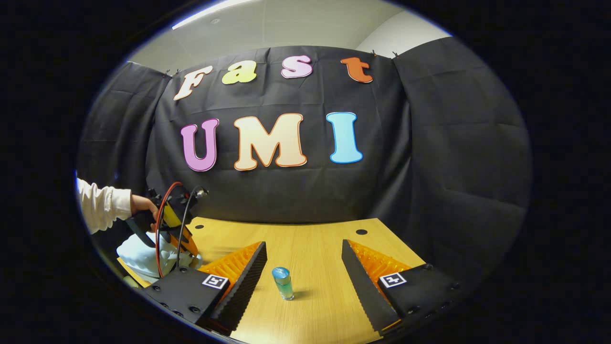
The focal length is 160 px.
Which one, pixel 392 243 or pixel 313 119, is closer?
pixel 392 243

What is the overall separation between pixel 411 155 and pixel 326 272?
0.864 meters

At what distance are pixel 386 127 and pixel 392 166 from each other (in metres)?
0.258

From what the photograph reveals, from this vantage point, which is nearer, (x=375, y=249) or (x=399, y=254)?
(x=399, y=254)

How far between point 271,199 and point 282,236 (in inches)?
8.30

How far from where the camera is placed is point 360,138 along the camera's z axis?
74.5 cm

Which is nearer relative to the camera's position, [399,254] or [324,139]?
[399,254]

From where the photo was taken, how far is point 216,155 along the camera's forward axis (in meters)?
0.675

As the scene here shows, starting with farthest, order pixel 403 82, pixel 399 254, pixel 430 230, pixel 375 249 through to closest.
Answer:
pixel 403 82 → pixel 430 230 → pixel 375 249 → pixel 399 254

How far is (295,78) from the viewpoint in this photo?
2.347ft

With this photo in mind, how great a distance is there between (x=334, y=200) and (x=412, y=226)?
59.1 centimetres

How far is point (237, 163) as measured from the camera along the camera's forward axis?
69.1 cm

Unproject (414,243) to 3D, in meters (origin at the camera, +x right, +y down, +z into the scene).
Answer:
(0.713, 0.495, 0.724)

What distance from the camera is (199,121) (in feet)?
2.140

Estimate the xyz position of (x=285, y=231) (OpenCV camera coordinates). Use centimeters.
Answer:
(-9.6, 29.0, 67.9)

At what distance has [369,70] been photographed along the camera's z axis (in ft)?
2.414

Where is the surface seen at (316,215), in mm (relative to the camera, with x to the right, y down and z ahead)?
(55, 219, 759)

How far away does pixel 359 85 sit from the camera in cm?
73.8

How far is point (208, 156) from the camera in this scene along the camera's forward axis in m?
0.660

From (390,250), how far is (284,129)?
2.521 feet

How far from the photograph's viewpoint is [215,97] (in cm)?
65.7

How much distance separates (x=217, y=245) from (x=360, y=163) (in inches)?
31.88

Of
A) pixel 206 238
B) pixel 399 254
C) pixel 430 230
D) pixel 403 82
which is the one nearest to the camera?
pixel 399 254
